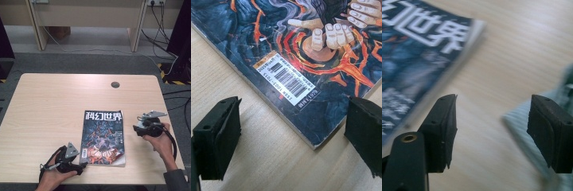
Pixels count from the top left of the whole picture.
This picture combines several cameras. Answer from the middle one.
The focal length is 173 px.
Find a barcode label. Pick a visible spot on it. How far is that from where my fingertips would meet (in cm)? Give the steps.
Where the fingertips would meet: at (293, 106), depth ≈ 11.4 cm
Barcode label: at (288, 78), depth ≈ 11.9 cm
Forward = object depth - fingertip depth = 11.9 - 11.4 = 0.5 cm
Right of the fingertips ≈ -0.3 cm
Down from the fingertips ≈ -1.9 cm
Distance = √(forward² + right² + down²) = √(0.5² + (-0.3)² + (-1.9)²) = 2.0 cm
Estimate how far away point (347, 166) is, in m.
0.10
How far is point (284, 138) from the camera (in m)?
0.10
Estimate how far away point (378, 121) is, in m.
0.07
